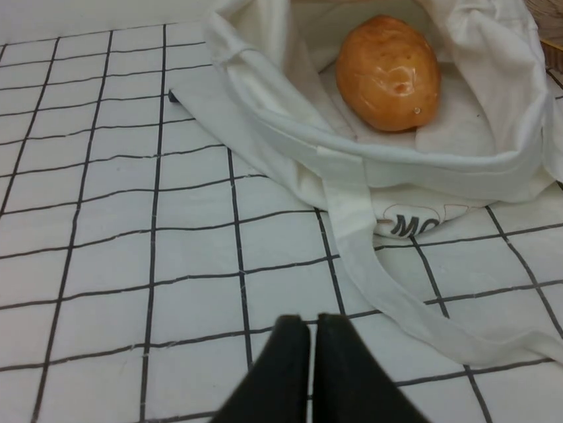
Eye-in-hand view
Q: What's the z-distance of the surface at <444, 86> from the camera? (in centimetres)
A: 40.3 centimeters
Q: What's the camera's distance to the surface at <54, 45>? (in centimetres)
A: 53.7 centimeters
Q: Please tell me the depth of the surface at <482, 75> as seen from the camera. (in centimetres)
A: 35.3 centimeters
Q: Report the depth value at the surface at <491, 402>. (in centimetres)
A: 25.7 centimeters
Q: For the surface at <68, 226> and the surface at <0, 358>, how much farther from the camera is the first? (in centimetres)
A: 6.6 centimeters
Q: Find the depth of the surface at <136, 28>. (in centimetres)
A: 55.2 centimeters
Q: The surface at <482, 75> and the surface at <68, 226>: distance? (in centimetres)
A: 26.2 centimeters
